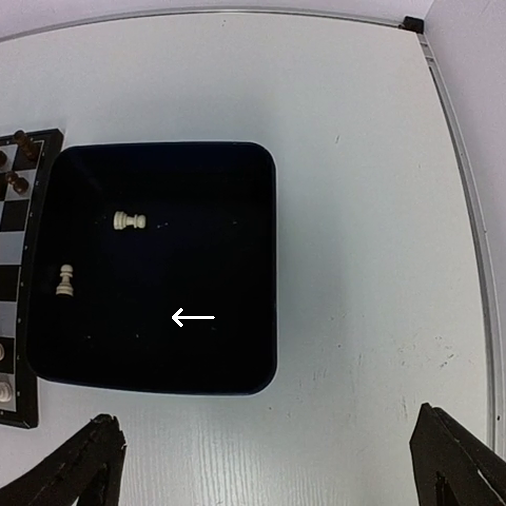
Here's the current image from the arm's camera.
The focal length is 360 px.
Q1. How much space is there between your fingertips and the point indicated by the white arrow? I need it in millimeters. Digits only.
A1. 206

